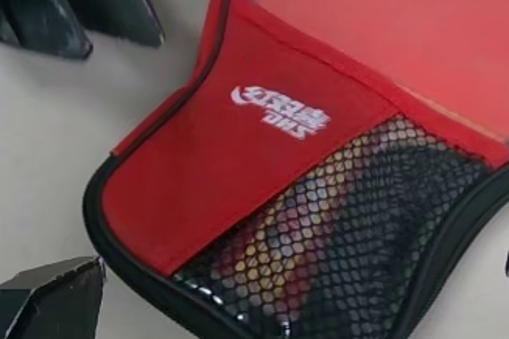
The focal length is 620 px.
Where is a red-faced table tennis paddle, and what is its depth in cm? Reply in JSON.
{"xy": [324, 210], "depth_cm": 19.5}
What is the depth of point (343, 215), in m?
0.195
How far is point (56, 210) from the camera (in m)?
0.221
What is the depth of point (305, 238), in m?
0.190
